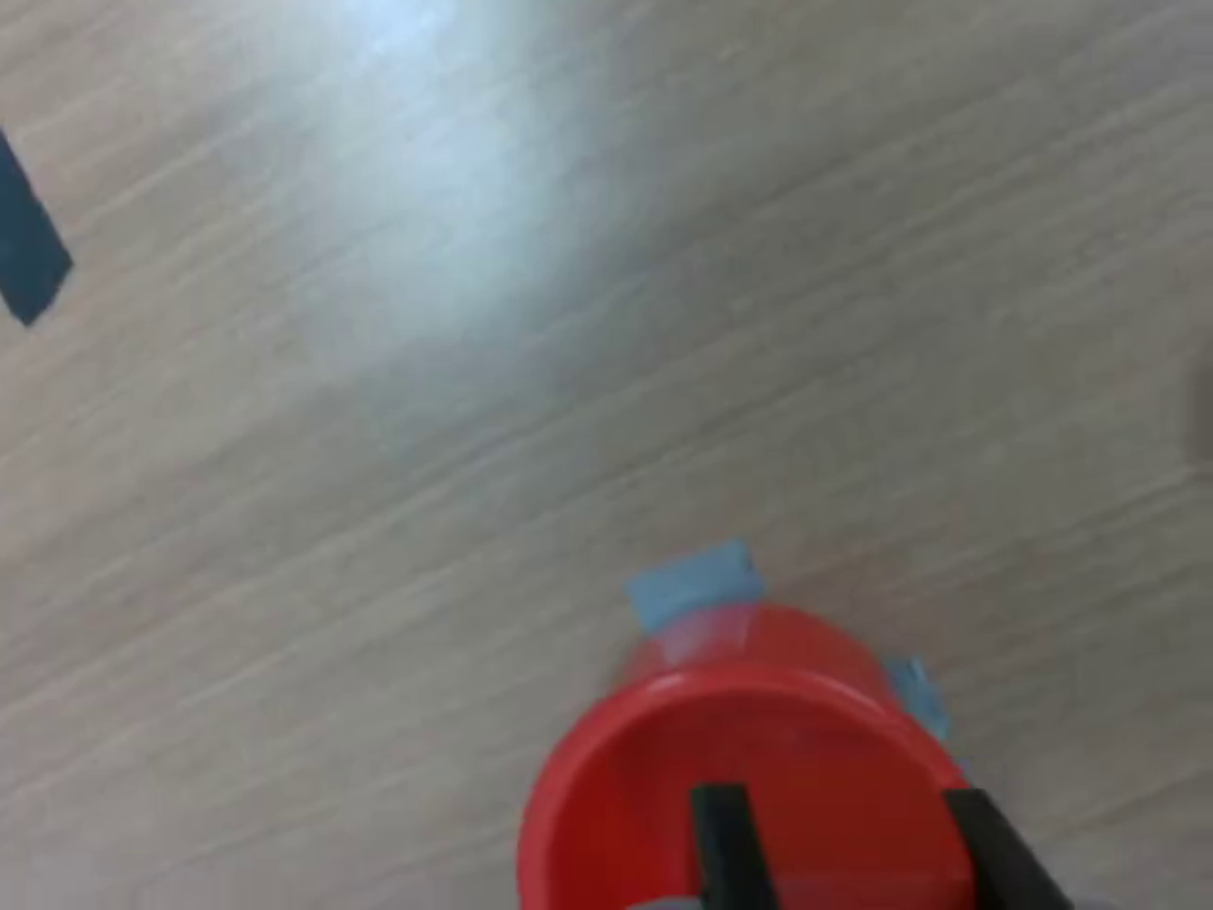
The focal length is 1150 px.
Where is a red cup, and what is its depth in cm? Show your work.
Location: (692, 692)
Edge pixels: (550, 756), (948, 756)
Size in the image = 948 - 550 = 398 px
Real size: about 7.8 cm
Distance from the camera = focal length * real size / size in the image = 1150 * 7.8 / 398 = 22.5 cm
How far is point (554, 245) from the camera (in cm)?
29.2
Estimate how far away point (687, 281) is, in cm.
28.9
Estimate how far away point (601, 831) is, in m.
0.28
